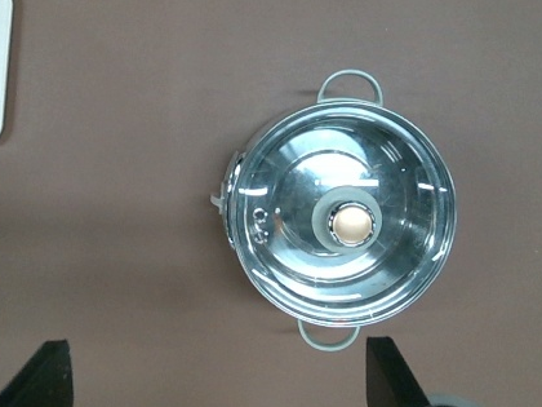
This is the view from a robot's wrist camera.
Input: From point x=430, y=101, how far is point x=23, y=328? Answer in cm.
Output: It's about 62.5cm.
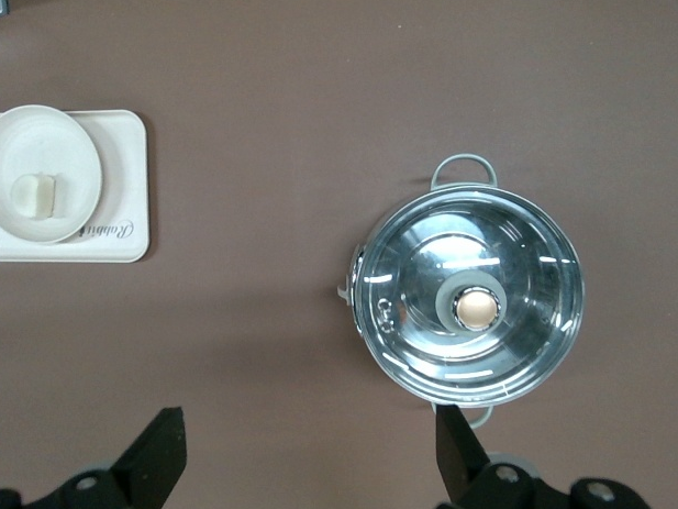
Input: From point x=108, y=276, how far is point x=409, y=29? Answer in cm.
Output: It's about 56.1cm.
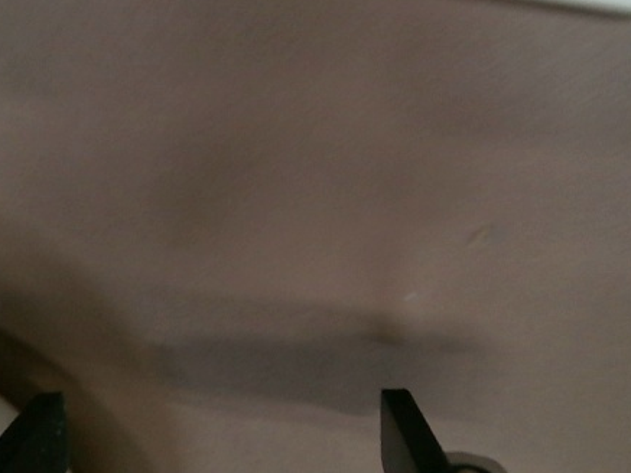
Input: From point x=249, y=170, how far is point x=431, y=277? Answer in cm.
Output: It's about 5.7cm.
